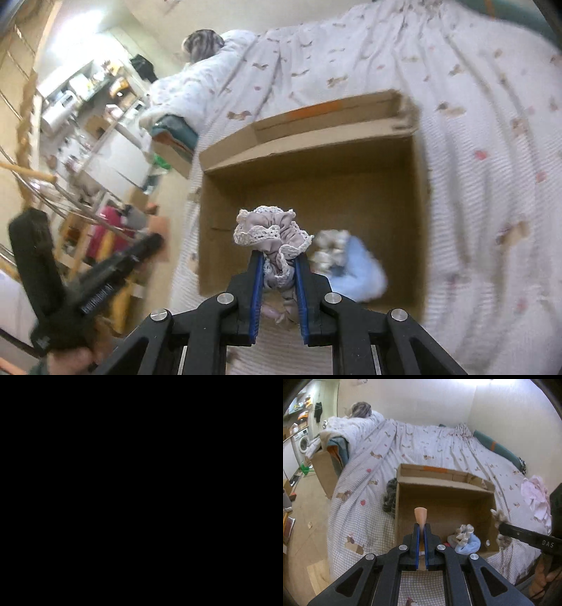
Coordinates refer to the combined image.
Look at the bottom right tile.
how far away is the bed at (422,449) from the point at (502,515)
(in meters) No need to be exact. 0.68 m
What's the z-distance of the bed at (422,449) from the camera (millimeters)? 698 mm
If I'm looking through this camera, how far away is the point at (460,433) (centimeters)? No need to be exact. 130 cm
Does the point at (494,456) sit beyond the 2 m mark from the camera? no
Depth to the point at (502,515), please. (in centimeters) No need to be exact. 14 cm
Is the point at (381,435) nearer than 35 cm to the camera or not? no
